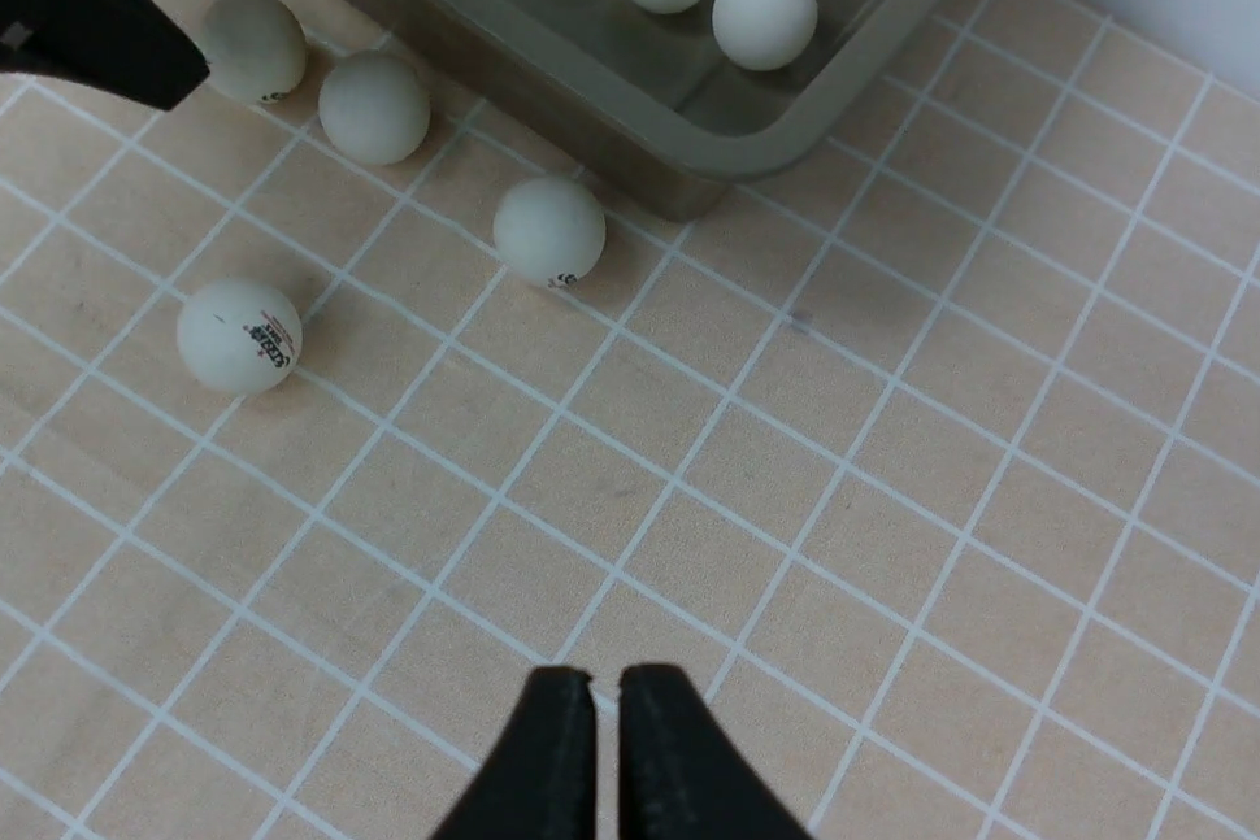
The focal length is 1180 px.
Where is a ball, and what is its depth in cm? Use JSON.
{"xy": [237, 323], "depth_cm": 37.9}
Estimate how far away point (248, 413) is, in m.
0.409
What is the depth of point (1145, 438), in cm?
43.2
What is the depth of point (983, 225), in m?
0.459
